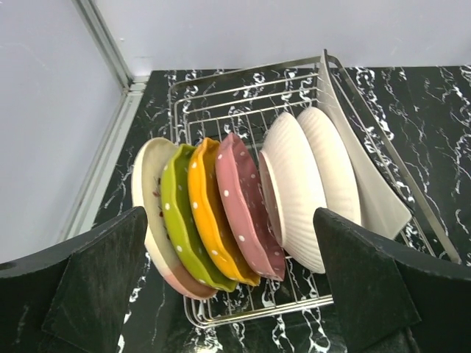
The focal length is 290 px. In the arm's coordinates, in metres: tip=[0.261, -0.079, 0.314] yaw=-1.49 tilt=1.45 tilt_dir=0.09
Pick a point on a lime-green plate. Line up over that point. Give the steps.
Lime-green plate: pixel (185, 239)
Where the gripper would land: (254, 311)
Offset right in the image ≈ -0.060 m
Offset up in the image ≈ 0.039 m
Image right, in the arm's axes = (cos(yaw), sin(yaw)) = (cos(-1.49), sin(-1.49)) = (0.081, -0.997)
Image up, in the arm's axes = (-sin(yaw), cos(yaw)) = (0.997, 0.081)
Move = offset right × image right + offset up × image up = -0.060 × (0.081, -0.997) + 0.039 × (0.997, 0.081) = (0.034, 0.063) m
New position = tip + move = (0.261, -0.079) + (0.034, 0.063) = (0.295, -0.016) m
Length of the move = √(0.034² + 0.063²) = 0.072 m
Lined up before the move (within 0.02 m)? 0.072 ≥ 0.02, so no
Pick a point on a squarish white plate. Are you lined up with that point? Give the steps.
Squarish white plate: pixel (291, 184)
Where the gripper would land: (254, 311)
Offset right in the image ≈ 0.046 m
Offset up in the image ≈ 0.089 m
Image right, in the arm's axes = (cos(yaw), sin(yaw)) = (cos(-1.49), sin(-1.49)) = (0.081, -0.997)
Image up, in the arm's axes = (-sin(yaw), cos(yaw)) = (0.997, 0.081)
Move = offset right × image right + offset up × image up = 0.046 × (0.081, -0.997) + 0.089 × (0.997, 0.081) = (0.092, -0.039) m
New position = tip + move = (0.261, -0.079) + (0.092, -0.039) = (0.353, -0.118) m
Length of the move = √(0.092² + (-0.039)²) = 0.100 m
Lined up (within 0.02 m)? 0.100 ≥ 0.02, so no
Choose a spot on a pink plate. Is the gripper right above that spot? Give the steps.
Pink plate: pixel (238, 176)
Where the gripper would land: (254, 311)
Offset right in the image ≈ -0.007 m
Offset up in the image ≈ 0.097 m
Image right, in the arm's axes = (cos(yaw), sin(yaw)) = (cos(-1.49), sin(-1.49)) = (0.081, -0.997)
Image up, in the arm's axes = (-sin(yaw), cos(yaw)) = (0.997, 0.081)
Move = offset right × image right + offset up × image up = -0.007 × (0.081, -0.997) + 0.097 × (0.997, 0.081) = (0.096, 0.015) m
New position = tip + move = (0.261, -0.079) + (0.096, 0.015) = (0.357, -0.064) m
Length of the move = √(0.096² + 0.015²) = 0.097 m
Lined up (within 0.02 m)? 0.097 ≥ 0.02, so no
